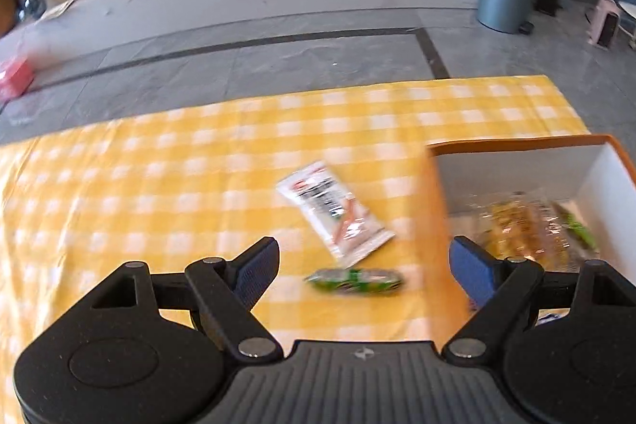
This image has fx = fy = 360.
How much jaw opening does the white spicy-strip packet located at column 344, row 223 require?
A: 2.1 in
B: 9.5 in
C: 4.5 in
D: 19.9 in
A
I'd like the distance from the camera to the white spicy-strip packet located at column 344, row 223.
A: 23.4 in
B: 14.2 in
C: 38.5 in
B
